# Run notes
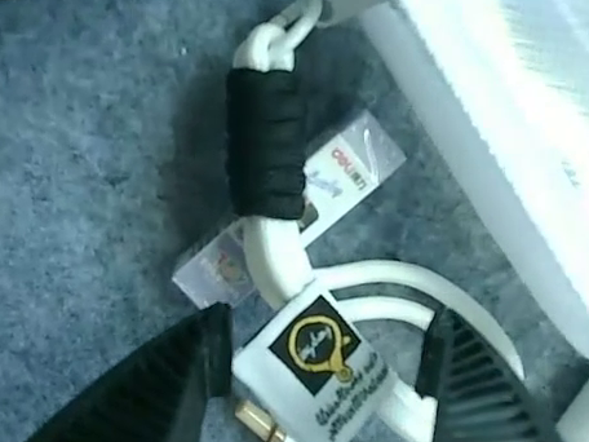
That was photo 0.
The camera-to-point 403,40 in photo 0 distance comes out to 4.6in.
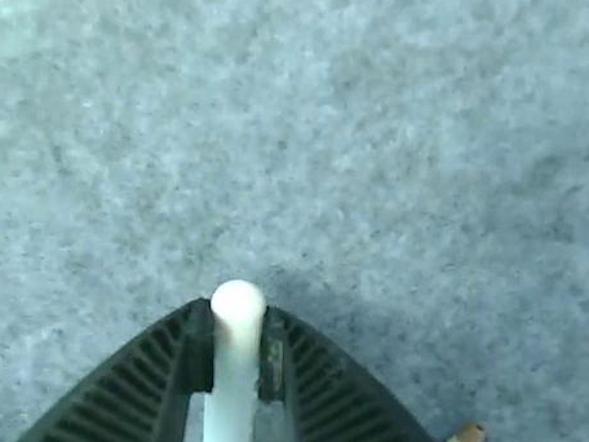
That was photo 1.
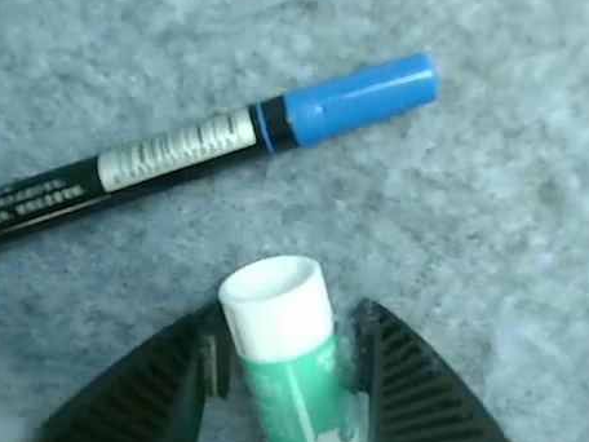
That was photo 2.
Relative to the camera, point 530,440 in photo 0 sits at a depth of 3.5in.
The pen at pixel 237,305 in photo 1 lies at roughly 4.8in from the camera.
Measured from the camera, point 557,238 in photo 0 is 4.8in away.
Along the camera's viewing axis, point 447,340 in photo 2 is 5.0in out.
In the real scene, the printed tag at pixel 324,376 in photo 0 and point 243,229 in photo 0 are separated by 1.5in, point to point.
